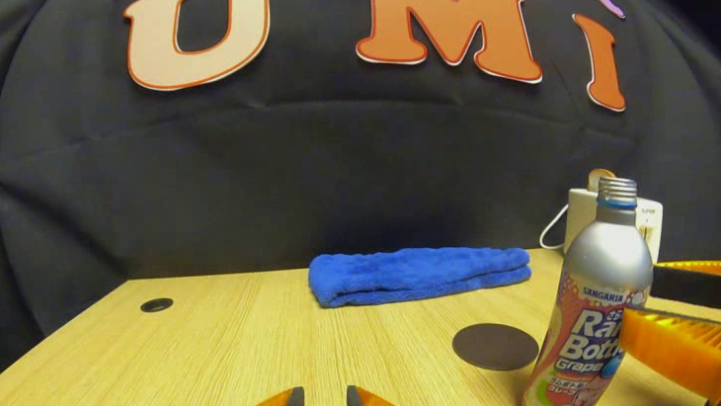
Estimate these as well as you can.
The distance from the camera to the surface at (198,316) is 373 millimetres.
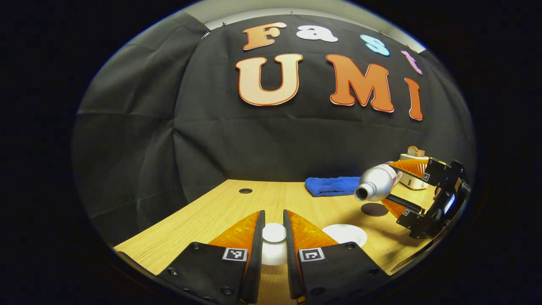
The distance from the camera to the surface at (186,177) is 612 millimetres.
